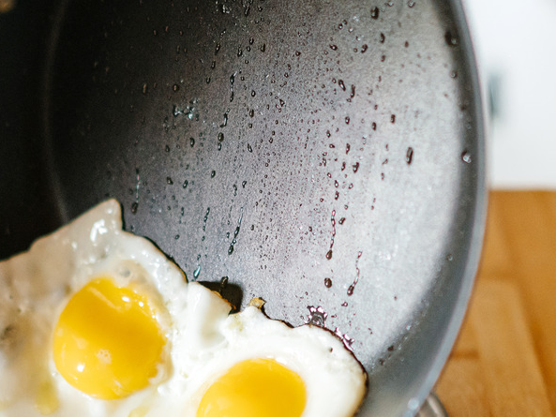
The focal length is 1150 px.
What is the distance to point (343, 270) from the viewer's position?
566 mm

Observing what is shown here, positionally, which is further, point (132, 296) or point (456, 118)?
point (132, 296)

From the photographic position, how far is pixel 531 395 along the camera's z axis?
67 centimetres

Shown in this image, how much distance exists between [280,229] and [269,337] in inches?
2.2

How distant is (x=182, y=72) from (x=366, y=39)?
131mm

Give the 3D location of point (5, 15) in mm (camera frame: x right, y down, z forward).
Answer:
(-154, -109, 660)

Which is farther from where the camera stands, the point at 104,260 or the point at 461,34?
the point at 104,260

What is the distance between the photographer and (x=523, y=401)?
0.66 meters

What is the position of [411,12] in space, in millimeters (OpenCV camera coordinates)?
(60, -88, 513)

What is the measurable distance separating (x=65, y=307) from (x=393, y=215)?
0.20m

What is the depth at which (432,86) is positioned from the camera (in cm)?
51

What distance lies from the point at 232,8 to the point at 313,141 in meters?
0.09

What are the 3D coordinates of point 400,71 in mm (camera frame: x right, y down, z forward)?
(56, -63, 523)

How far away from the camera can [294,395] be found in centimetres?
56

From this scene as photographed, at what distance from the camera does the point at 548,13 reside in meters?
1.29

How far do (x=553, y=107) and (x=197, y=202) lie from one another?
2.47ft

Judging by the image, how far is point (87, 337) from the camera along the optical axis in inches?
23.7

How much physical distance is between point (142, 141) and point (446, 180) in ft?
0.68

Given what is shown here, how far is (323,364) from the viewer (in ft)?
1.84

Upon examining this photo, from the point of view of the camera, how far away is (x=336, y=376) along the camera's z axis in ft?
1.82
